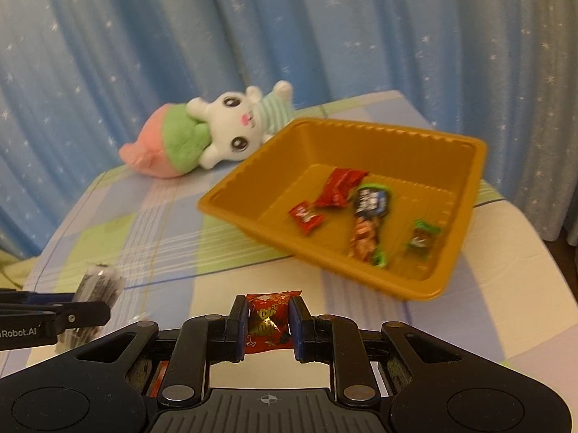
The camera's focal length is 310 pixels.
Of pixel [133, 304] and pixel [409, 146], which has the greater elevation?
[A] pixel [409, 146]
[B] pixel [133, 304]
A
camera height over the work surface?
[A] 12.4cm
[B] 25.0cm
B
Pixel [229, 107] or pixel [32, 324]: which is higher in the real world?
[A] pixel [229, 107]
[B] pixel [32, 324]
B
